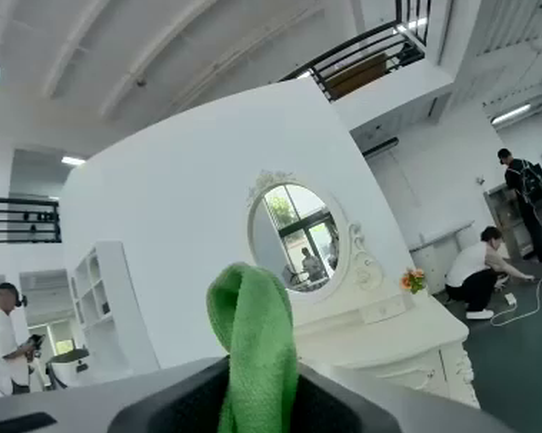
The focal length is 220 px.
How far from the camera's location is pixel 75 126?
12.908ft

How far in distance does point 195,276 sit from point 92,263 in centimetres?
116.5

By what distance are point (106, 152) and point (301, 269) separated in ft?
8.620

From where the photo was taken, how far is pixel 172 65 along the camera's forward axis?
4.265 metres

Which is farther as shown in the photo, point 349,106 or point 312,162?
point 349,106

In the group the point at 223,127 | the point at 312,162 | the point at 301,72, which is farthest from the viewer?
the point at 301,72

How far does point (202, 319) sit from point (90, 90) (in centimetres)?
568.3

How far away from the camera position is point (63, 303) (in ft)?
10.058

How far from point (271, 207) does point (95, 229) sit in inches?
88.51

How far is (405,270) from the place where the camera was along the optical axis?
865mm

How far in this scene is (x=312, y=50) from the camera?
435.3cm

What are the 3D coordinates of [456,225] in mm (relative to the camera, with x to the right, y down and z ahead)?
(2792, 40, 2696)

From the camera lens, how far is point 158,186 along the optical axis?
163.4cm

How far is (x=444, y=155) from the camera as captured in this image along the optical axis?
2.904 meters

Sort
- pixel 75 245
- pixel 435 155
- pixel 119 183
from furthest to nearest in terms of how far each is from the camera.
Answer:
1. pixel 435 155
2. pixel 75 245
3. pixel 119 183

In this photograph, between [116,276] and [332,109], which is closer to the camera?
[332,109]

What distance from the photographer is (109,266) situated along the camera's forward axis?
157.4cm

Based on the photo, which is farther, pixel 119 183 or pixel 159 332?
pixel 119 183

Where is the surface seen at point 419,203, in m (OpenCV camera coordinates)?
(2.270, -0.252, 2.974)

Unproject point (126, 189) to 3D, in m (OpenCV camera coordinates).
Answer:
(-1.388, -0.299, 1.858)

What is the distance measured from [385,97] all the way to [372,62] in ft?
3.179

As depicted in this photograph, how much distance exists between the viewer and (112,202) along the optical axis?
1958mm

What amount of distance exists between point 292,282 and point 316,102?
1.001 meters
